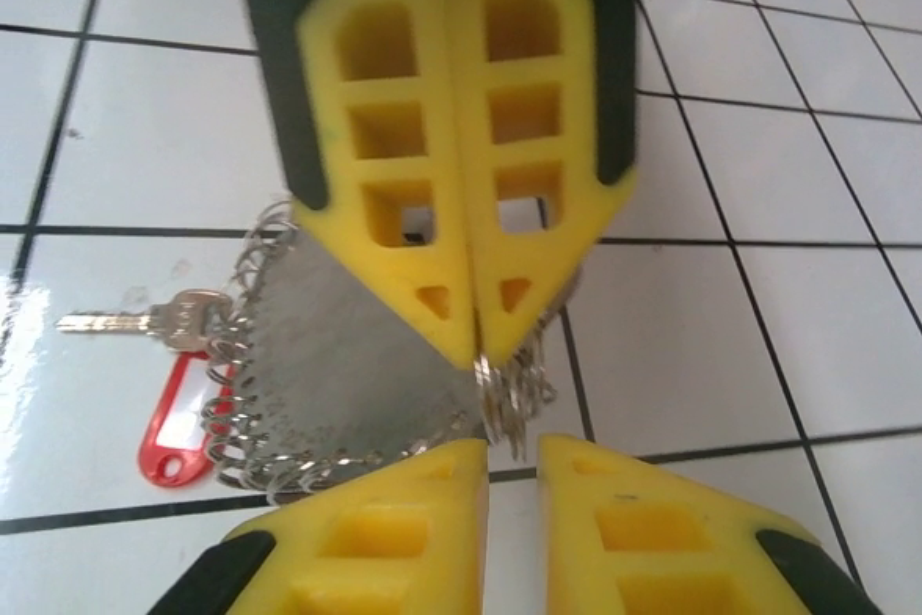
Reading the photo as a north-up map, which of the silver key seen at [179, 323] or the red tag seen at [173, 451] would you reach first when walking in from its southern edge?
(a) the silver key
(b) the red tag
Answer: b
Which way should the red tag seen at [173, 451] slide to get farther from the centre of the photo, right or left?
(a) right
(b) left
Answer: b
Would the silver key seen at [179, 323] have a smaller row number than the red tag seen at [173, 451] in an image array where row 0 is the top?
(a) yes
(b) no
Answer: a
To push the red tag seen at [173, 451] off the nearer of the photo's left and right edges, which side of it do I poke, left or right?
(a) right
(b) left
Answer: a
